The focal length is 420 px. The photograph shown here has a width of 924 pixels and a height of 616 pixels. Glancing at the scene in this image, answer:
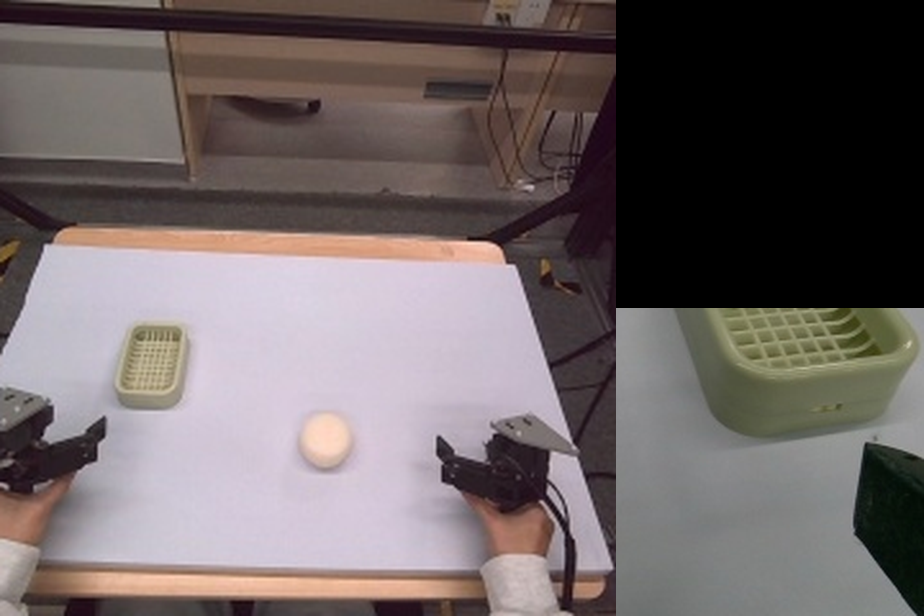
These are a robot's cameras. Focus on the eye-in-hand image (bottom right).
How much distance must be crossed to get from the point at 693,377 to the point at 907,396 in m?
0.102

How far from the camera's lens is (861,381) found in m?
0.179

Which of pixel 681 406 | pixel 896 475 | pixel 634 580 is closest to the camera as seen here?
pixel 896 475

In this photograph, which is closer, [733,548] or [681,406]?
[733,548]

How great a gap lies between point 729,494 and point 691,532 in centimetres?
2.2

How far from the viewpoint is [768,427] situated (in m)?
0.178

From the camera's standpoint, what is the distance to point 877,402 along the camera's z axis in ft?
0.637

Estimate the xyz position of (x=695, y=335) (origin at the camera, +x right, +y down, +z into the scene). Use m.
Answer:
(-0.034, -0.058, 0.187)

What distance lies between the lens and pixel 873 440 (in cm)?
19.5

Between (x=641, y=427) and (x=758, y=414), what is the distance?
0.049m

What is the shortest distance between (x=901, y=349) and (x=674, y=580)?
12.8cm

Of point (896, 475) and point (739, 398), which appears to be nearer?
point (896, 475)

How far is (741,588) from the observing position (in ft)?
0.471

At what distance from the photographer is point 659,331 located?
204mm

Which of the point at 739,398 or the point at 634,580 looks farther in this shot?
the point at 739,398

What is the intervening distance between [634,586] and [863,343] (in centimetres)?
14.4

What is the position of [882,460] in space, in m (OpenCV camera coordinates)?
(0.024, -0.001, 0.099)

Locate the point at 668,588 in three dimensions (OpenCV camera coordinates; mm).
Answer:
(-34, 43, 137)

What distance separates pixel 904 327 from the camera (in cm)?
18.6

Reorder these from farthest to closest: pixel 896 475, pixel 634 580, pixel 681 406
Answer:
pixel 681 406
pixel 634 580
pixel 896 475

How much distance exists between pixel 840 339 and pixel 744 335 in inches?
1.74

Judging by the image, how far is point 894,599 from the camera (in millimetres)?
156

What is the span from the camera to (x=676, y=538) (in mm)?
147
